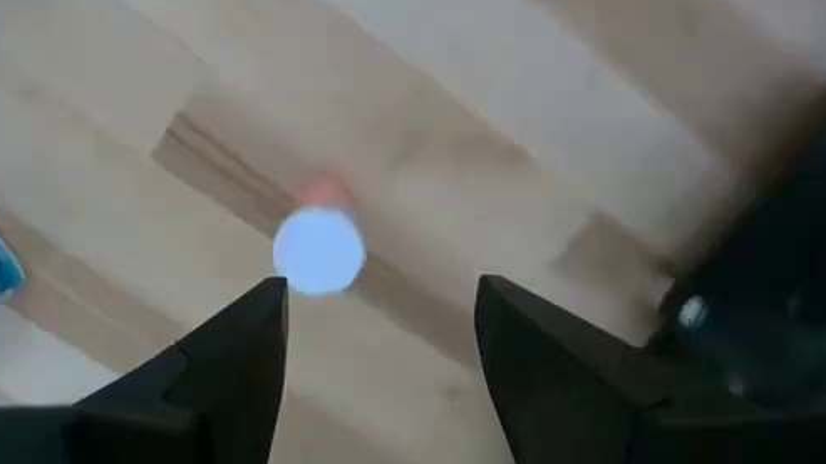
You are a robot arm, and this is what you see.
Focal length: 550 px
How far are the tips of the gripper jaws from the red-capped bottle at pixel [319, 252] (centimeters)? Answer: 5.6 centimeters
